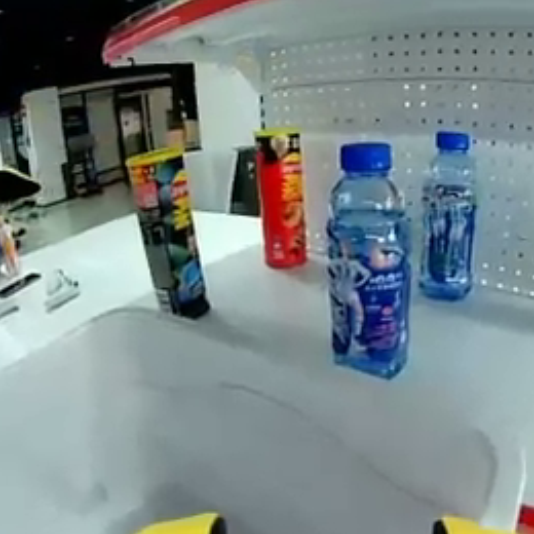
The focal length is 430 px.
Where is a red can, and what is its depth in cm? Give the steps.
Pixel: (280, 198)
Edge pixels: (278, 129), (285, 267)
Apparent size = √((285 − 278)² + (267 − 129)²) = 138 px
Real size ≈ 20.6 cm
Distance from the camera = focal length × real size / apparent size = 430 × 20.6 / 138 = 64.2 cm
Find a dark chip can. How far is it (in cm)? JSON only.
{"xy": [167, 233], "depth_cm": 46.0}
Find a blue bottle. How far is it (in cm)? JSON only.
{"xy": [368, 259], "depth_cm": 33.2}
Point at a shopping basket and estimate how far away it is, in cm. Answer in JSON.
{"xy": [68, 498], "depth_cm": 37.1}
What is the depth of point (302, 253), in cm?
66.6
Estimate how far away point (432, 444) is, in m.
0.261
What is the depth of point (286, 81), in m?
0.644
